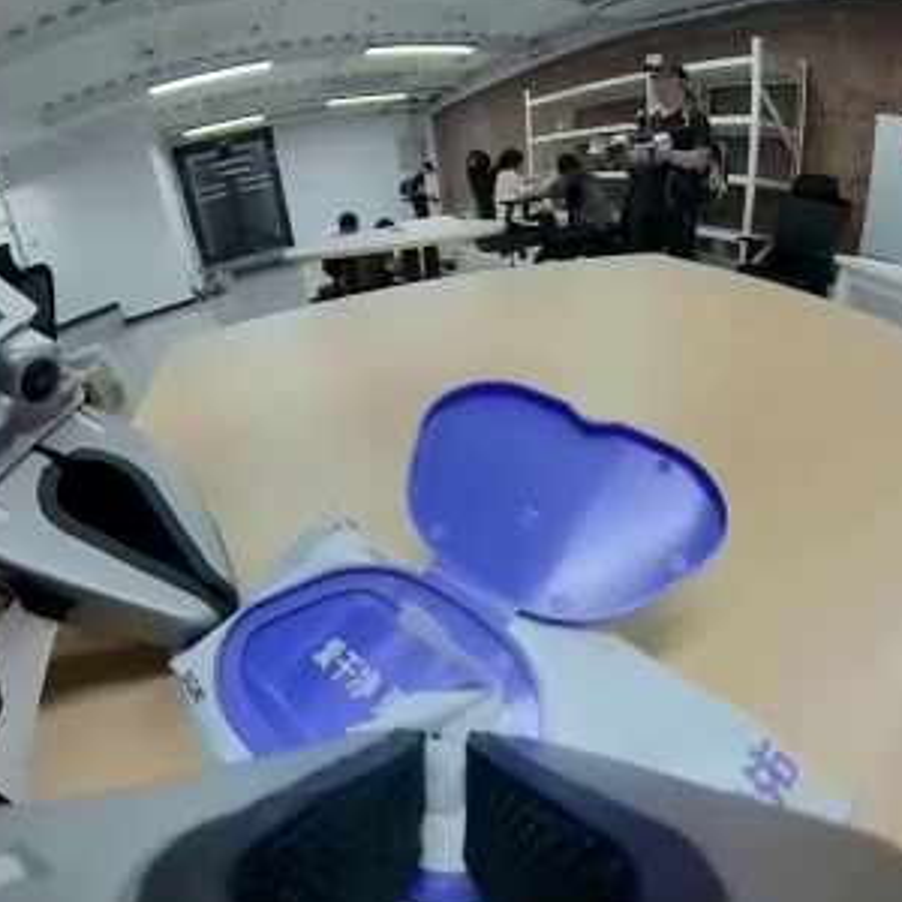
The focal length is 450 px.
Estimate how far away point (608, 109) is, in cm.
354.6
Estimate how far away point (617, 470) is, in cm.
15.5
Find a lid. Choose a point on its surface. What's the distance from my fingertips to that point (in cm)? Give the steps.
Where the fingertips would meet: pixel (418, 720), depth ≈ 10.7 cm
Lid: pixel (551, 512), depth ≈ 15.2 cm
Forward = object depth - fingertip depth = 15.2 - 10.7 = 4.5 cm
Right of the fingertips ≈ 4.3 cm
Down from the fingertips ≈ -5.1 cm
Distance = √(forward² + right² + down²) = √(4.5² + 4.3² + (-5.1)²) = 8.0 cm
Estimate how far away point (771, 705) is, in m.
0.137
